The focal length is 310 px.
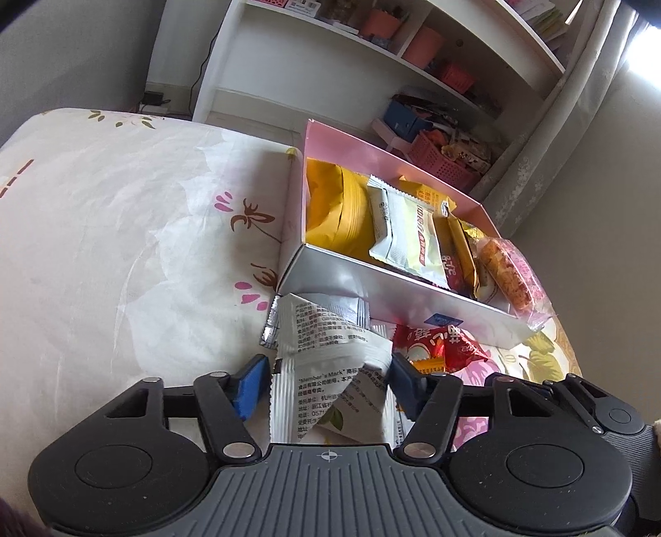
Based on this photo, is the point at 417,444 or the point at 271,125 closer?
the point at 417,444

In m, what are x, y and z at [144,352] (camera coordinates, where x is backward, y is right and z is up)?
(-0.136, -0.096, -0.035)

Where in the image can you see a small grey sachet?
(350, 311)

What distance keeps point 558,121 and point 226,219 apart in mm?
892

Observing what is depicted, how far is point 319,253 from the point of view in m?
0.165

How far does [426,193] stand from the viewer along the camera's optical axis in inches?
11.61

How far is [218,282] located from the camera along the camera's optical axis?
0.599 ft

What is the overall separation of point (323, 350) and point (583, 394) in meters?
0.181

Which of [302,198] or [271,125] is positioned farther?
[271,125]

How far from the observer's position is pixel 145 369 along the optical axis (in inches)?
5.17

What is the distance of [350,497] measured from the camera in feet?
0.154

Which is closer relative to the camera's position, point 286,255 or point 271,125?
point 286,255

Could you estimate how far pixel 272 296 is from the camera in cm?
19.5

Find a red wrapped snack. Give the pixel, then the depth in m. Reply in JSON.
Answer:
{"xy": [438, 343], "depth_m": 0.187}

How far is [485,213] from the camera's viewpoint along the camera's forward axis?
35.7 cm

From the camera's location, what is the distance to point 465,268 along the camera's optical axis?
0.762 feet

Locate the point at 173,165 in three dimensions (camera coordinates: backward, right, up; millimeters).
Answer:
(-225, -135, 103)

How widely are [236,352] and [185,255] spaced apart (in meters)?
0.074

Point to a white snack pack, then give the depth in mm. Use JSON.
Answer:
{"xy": [331, 371], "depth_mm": 124}

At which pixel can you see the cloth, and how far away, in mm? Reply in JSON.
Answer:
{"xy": [124, 227], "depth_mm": 170}

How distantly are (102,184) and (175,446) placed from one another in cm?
21.7
